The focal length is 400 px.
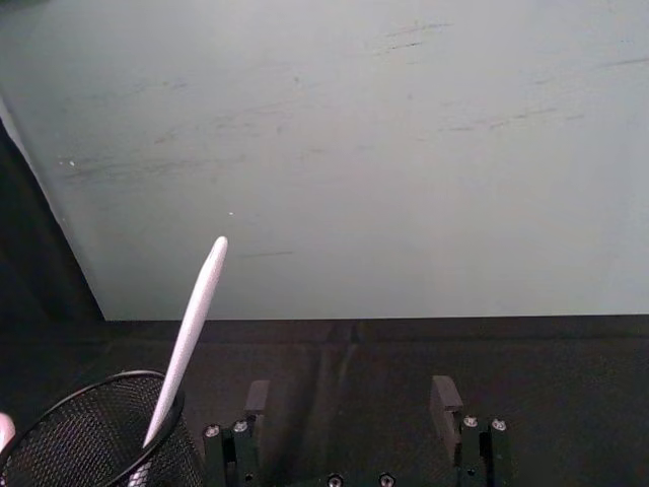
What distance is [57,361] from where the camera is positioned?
45.1cm

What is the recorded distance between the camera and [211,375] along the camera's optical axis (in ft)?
1.258

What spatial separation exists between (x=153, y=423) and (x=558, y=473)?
243 millimetres

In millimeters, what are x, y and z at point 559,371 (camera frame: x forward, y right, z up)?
(313, 186, -101)

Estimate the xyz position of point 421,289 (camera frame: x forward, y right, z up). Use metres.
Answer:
(0.729, 0.178, -0.083)

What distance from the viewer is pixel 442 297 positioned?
72.6 centimetres

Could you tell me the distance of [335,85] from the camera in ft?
2.022

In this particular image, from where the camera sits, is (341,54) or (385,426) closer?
(385,426)

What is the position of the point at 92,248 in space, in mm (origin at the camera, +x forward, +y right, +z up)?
(869, -506, -8)

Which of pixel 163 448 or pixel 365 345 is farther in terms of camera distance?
pixel 365 345

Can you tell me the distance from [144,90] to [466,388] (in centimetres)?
68.5

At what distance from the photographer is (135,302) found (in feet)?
2.975

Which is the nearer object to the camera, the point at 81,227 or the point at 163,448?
the point at 163,448

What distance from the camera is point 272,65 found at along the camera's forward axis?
2.052ft

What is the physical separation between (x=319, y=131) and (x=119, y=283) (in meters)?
0.582

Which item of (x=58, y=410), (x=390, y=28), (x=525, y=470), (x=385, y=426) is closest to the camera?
(x=58, y=410)

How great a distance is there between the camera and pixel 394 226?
0.690 meters

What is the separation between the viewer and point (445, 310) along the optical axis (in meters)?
0.737

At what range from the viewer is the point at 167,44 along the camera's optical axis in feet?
2.128

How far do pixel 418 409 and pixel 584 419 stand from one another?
112 millimetres

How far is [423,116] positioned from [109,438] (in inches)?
21.93

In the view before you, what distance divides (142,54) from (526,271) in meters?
0.743

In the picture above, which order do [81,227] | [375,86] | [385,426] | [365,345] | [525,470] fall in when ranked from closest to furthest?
[525,470] < [385,426] < [365,345] < [375,86] < [81,227]
